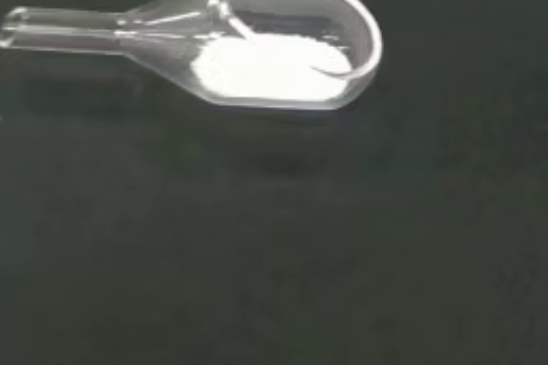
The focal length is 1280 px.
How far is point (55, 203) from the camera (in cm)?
34.7
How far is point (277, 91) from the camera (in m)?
0.36
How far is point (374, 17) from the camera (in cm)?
38.2
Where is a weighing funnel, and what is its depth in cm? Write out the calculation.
Position in the image: (247, 41)
Opposite edges: (1, 28), (382, 48)
Span in pixels = sqrt((382 - 1)^2 + (48 - 28)^2) = 382 px
Actual span: about 11.0 cm
Distance = focal length * actual span / span in pixels = 1280 * 11.0 / 382 = 36.9 cm
